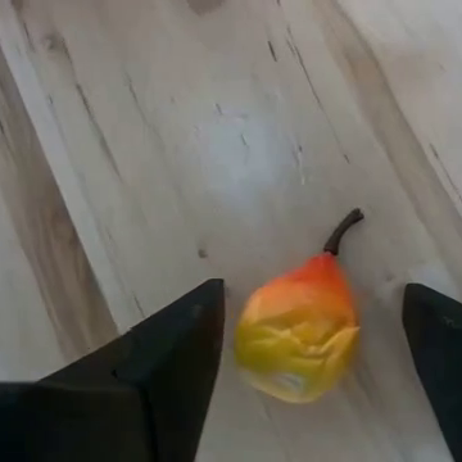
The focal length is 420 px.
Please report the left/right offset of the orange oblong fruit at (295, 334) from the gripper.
Left: 6mm
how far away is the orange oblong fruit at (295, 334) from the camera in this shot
87mm
